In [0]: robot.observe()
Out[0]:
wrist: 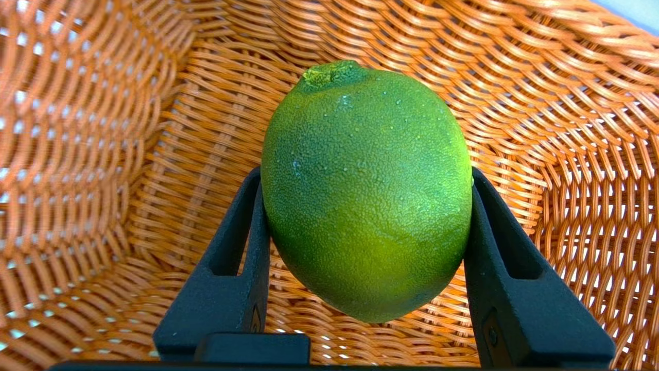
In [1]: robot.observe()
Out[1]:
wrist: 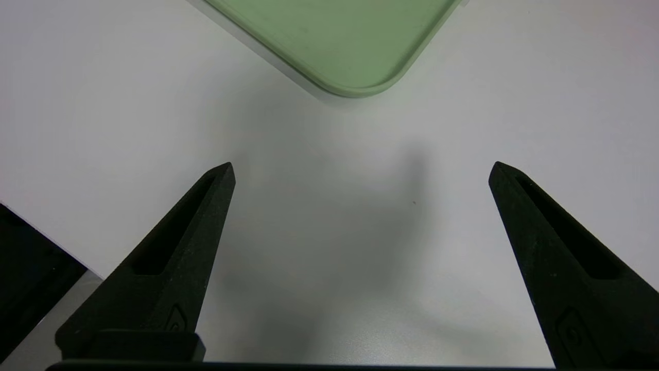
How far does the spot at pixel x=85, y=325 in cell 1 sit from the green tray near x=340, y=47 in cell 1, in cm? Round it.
Roughly 18 centimeters.

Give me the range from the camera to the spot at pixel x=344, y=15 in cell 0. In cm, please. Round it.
Roughly 15 centimeters.

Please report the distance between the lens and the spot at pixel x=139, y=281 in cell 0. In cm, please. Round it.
Roughly 15 centimeters.

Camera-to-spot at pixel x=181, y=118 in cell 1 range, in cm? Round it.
Around 18 centimeters.

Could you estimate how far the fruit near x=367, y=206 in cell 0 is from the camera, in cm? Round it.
I'd say 8 centimeters.

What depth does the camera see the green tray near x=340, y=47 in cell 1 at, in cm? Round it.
It's roughly 19 centimeters from the lens.

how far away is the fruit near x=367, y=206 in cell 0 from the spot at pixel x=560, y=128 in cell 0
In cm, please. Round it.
15 centimeters

